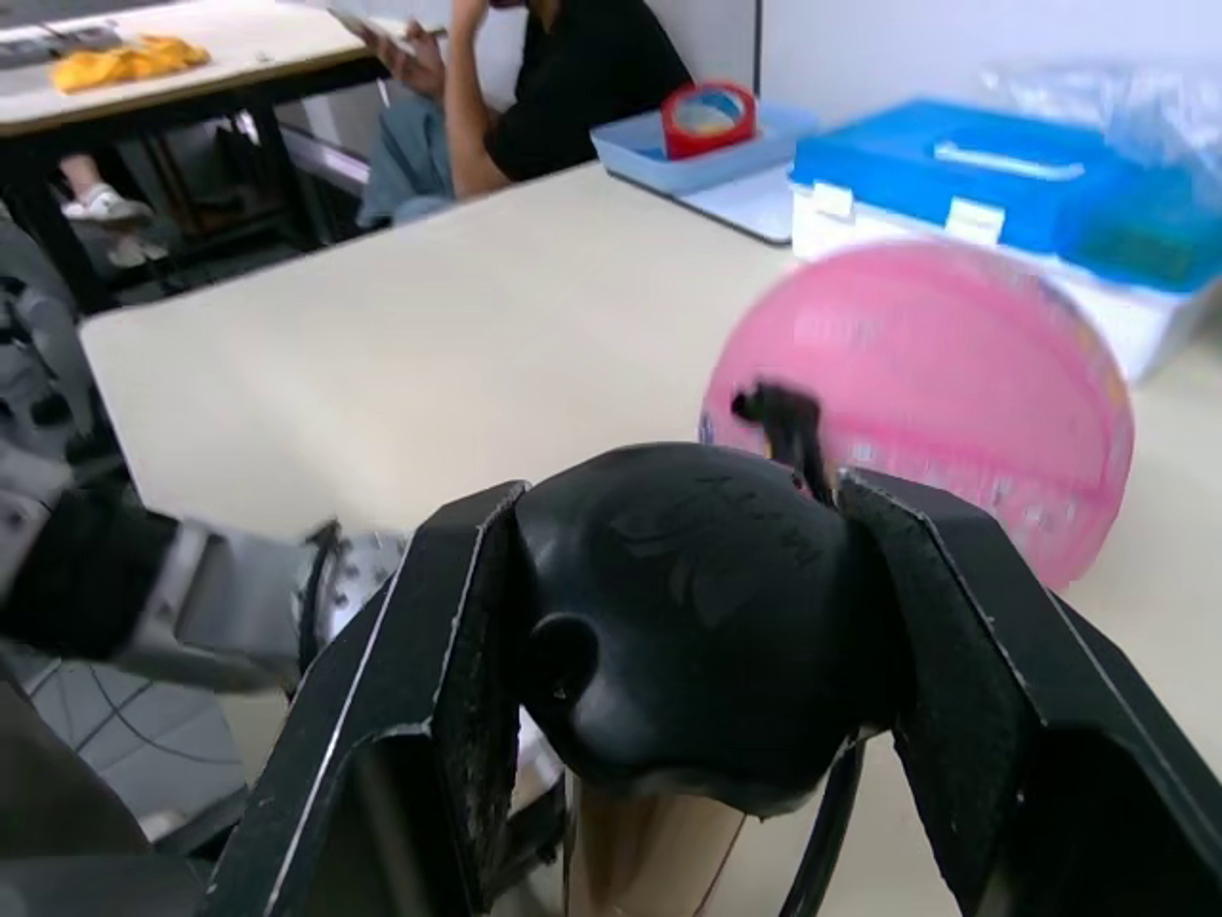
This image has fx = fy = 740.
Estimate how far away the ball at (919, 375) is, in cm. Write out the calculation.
Actual size ≈ 15.4 cm
Edges: (756, 306), (1129, 464)
Size in pixels = √((1129 - 756)² + (464 - 306)²) = 405 px
Depth = focal length · actual size / size in pixels = 740 · 15.4 / 405 = 28.1 cm
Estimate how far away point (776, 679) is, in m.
0.07
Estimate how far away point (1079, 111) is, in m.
0.61
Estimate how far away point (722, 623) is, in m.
0.07
